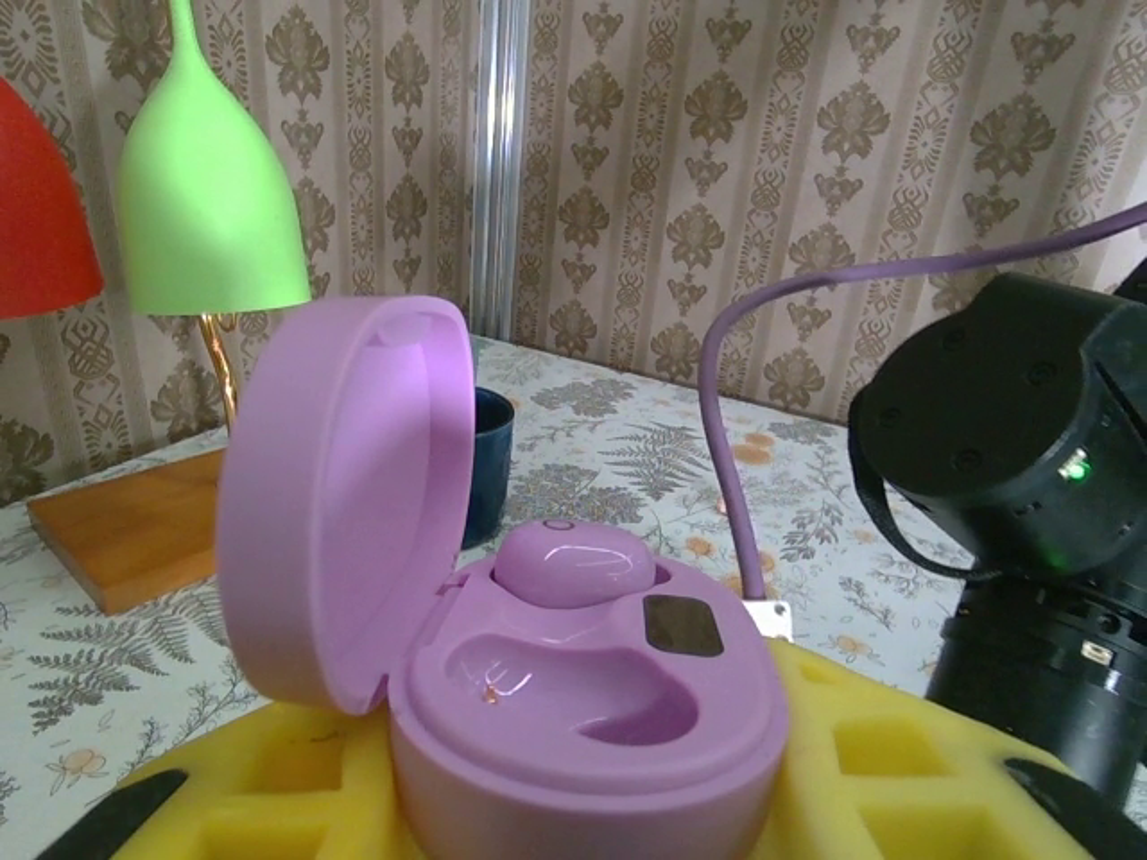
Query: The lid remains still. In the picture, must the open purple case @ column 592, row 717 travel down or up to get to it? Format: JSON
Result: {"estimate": "up"}
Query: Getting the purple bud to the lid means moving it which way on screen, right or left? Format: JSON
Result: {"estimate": "left"}
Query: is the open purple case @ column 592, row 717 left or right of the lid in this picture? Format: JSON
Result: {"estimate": "right"}
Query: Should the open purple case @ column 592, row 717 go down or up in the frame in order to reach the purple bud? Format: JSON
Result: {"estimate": "up"}
